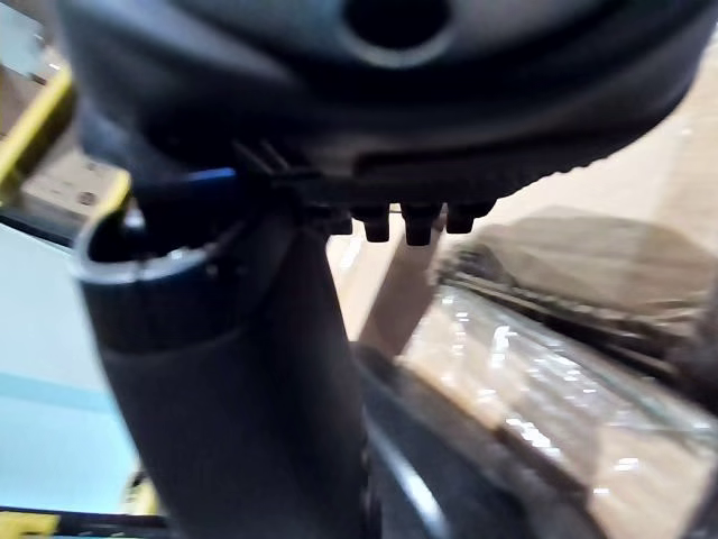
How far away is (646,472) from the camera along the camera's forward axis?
0.099 m

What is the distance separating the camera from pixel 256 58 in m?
0.044

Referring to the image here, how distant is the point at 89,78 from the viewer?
0.155ft

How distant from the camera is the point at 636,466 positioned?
102 mm

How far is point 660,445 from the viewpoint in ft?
0.327

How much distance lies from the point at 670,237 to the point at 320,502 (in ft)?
0.455

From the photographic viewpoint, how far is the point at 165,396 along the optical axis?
0.158 ft

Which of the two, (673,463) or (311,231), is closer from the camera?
(311,231)

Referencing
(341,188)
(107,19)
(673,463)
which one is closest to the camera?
(107,19)

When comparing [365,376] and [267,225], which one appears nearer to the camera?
[267,225]

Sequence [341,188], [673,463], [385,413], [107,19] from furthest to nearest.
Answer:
[385,413] > [673,463] > [341,188] > [107,19]

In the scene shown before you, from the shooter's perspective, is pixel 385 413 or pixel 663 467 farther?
pixel 385 413

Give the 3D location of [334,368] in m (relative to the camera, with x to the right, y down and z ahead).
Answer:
(-0.006, 0.018, 0.065)

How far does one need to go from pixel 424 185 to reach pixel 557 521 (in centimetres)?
11.3

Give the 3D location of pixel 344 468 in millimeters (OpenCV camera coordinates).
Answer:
(-4, 40, 69)

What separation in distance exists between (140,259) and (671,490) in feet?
0.464

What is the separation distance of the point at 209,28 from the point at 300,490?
72 mm

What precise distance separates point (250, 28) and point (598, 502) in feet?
0.483

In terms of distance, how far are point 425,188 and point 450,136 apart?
0.047 ft

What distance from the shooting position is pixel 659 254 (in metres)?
0.119

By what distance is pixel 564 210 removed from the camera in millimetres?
153

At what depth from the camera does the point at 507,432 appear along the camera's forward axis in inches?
5.29

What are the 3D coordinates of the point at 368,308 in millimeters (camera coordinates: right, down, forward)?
(2, 26, 256)
